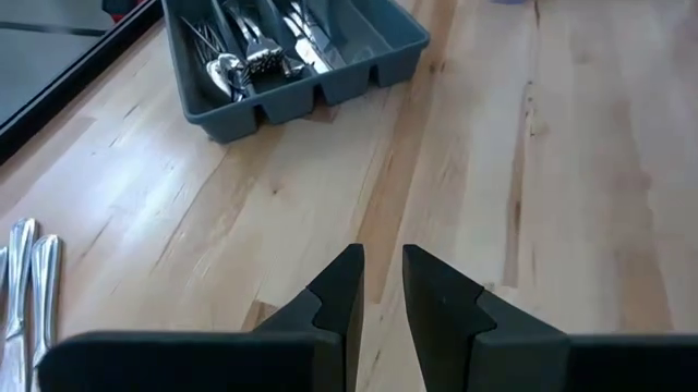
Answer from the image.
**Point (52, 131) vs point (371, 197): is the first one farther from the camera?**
Yes.

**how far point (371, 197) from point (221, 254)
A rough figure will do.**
That's roughly 0.13 m.

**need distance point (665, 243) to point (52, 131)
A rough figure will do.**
That's roughly 0.57 m.

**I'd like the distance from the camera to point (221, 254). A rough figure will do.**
Depth: 0.27 m.

